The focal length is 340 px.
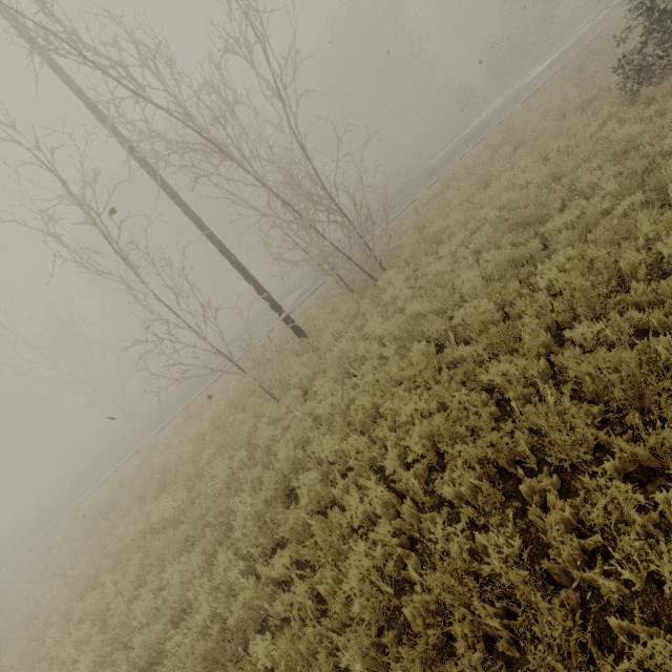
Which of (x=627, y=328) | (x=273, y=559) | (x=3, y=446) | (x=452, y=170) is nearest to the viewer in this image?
(x=627, y=328)

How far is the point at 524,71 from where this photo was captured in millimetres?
27312

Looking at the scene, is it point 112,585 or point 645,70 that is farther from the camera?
point 645,70

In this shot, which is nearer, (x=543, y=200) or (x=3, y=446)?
(x=543, y=200)

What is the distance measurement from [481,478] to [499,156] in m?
12.6

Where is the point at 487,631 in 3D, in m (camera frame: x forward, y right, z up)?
(3.05, 1.38, -2.68)

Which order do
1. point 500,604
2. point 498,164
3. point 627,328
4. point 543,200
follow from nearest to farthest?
1. point 500,604
2. point 627,328
3. point 543,200
4. point 498,164

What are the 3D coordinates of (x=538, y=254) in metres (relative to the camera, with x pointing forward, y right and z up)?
(6.63, 3.99, 1.61)

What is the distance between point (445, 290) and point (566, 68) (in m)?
15.5

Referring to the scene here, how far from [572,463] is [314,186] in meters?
9.19

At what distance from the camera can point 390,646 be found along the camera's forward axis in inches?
127

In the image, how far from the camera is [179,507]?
26.9 ft

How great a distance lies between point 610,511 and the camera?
10.3ft

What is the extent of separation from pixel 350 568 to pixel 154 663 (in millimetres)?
4218

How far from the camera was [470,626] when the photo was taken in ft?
9.91

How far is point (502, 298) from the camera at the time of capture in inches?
250

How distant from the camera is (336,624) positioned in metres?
3.79

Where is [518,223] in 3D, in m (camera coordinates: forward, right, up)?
(8.20, 4.45, 2.76)

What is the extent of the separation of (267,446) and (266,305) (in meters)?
16.1

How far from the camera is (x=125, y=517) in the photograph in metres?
10.1

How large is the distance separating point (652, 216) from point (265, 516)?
8040 millimetres

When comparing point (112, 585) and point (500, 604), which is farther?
point (112, 585)
